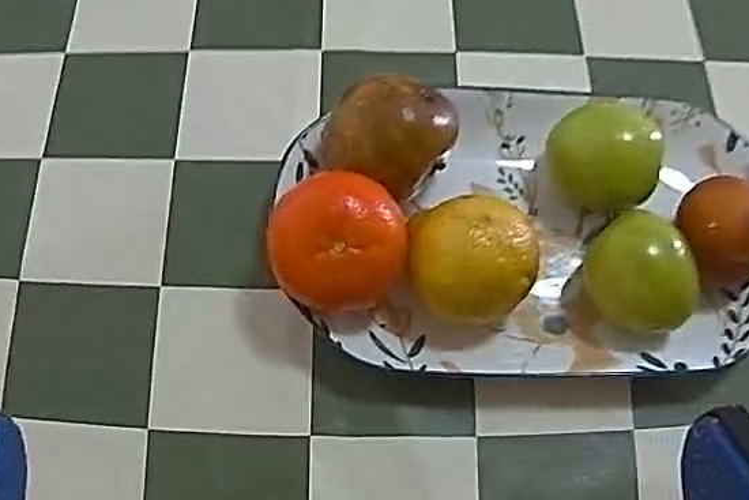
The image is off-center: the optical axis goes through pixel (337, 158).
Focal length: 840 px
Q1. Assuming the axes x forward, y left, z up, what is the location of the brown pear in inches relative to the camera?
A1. (15.6, -0.8, 0.8)

